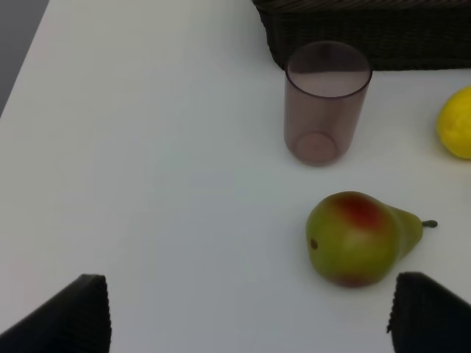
### Should a centred tool travel away from or towards the right side of the frame to grab the lemon?
towards

### Would a person facing the camera need to reach to their left to get the lemon?
yes

### If the cup gets towed away from the middle of the image, which side goes first, right or left?
right

